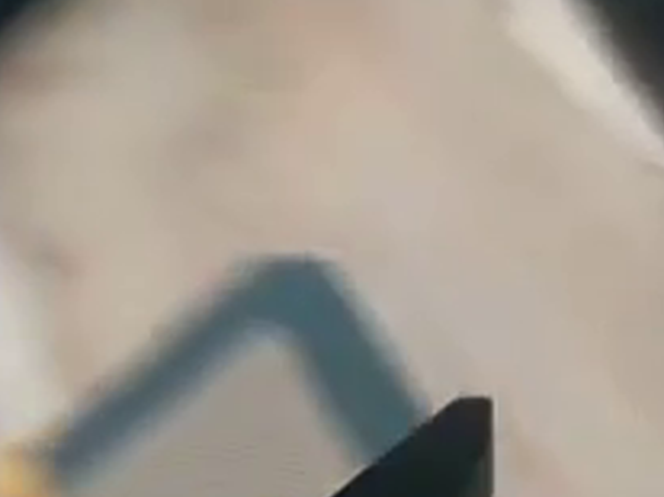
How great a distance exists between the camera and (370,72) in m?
0.38

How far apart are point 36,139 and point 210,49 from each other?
0.09 metres

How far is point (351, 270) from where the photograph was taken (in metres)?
0.34

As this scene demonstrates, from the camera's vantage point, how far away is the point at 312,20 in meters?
0.41

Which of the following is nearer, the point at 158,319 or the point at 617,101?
the point at 617,101

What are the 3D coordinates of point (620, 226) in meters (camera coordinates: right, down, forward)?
(0.083, -0.006, 0.292)

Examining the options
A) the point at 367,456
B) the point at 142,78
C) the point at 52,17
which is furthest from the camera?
the point at 52,17

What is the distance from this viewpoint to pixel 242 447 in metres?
0.33

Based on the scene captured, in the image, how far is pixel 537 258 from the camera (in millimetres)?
303

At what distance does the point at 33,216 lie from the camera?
1.473ft

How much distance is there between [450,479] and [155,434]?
0.28 meters

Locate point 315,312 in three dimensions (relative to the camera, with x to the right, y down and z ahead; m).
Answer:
(-0.004, 0.021, 0.340)

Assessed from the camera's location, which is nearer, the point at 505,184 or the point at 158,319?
the point at 505,184

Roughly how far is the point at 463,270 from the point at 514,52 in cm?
8.3

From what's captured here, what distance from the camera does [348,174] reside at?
363mm

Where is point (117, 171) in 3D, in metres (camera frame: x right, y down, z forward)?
(-0.083, -0.030, 0.433)

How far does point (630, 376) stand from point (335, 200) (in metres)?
0.13

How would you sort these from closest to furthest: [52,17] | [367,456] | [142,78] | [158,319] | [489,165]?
[367,456], [489,165], [158,319], [142,78], [52,17]

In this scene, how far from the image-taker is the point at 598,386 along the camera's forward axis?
27.2cm

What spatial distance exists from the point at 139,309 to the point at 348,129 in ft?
0.32

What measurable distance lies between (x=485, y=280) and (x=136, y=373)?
13.1 cm

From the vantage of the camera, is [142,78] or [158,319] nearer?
[158,319]

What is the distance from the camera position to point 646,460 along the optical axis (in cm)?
25.5
